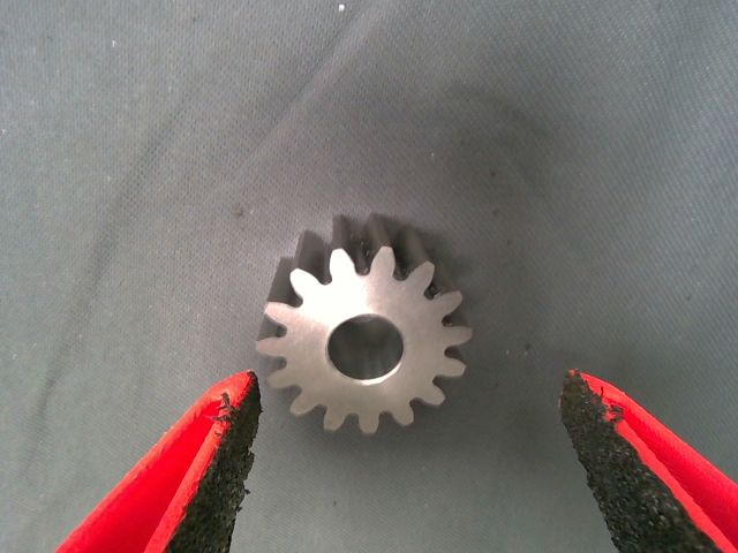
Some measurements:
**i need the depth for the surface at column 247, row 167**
9.8 centimeters

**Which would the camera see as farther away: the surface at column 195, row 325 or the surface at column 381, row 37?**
The surface at column 195, row 325

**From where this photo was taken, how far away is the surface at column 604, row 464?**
8.0 centimeters

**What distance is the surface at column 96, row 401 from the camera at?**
11.8 centimeters

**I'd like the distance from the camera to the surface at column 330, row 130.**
9.7 centimeters

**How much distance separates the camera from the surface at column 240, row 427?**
8.2 centimeters

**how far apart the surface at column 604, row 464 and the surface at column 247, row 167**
9.3 centimeters

